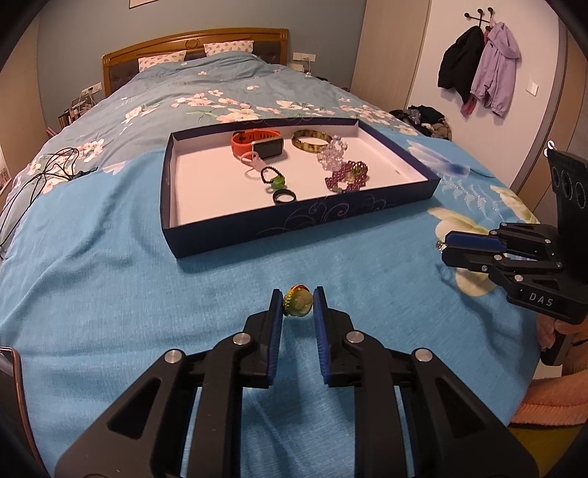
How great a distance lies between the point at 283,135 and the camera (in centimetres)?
30.5

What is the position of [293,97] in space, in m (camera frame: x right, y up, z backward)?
(-0.015, 0.612, -0.861)

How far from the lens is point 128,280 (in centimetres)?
13.3

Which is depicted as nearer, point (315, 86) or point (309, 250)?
point (309, 250)

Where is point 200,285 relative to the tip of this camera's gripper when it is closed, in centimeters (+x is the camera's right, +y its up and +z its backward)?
(-6.6, 0.1, -1.2)

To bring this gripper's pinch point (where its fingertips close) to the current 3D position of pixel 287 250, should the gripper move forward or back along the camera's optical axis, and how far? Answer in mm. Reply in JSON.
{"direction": "forward", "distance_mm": 43}

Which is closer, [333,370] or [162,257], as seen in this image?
[333,370]

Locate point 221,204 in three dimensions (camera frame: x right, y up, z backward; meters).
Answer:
(-0.069, 0.030, -0.199)

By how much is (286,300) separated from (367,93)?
261.3cm

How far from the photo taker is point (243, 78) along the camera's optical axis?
1197mm

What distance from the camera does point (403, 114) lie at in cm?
144.8

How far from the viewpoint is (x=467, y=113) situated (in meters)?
1.110

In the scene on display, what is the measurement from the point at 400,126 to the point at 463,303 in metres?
0.825

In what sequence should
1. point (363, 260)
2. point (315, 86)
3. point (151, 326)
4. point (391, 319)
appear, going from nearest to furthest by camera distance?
point (151, 326) → point (391, 319) → point (363, 260) → point (315, 86)

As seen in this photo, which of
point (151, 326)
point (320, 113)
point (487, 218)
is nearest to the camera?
point (151, 326)

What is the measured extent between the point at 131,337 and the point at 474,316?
0.870 ft

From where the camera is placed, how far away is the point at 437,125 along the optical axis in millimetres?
1299

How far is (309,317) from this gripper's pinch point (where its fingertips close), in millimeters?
20

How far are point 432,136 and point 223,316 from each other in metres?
1.724

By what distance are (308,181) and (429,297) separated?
16.6cm

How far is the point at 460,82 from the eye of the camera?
948mm

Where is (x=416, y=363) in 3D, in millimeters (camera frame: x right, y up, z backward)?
(41, -44, -62)

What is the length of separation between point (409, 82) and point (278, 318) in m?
2.227

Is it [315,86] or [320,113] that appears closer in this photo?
[320,113]

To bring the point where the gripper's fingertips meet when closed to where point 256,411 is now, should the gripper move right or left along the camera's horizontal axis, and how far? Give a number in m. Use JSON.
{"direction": "left", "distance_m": 0.021}

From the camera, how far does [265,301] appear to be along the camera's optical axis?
14.2cm

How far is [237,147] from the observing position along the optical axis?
0.798 ft
